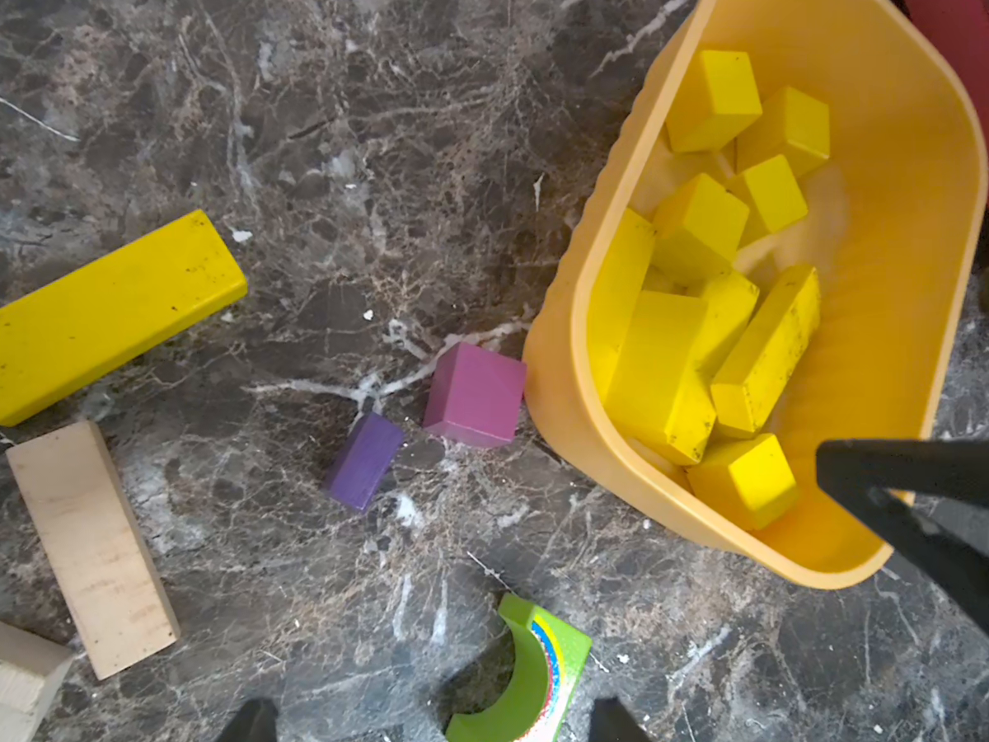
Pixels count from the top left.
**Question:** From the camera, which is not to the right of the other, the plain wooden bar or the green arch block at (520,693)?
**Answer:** The plain wooden bar.

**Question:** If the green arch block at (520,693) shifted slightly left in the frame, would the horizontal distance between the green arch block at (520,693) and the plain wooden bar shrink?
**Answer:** Yes.

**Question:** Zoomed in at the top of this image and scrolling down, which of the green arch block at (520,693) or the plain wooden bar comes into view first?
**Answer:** The plain wooden bar.

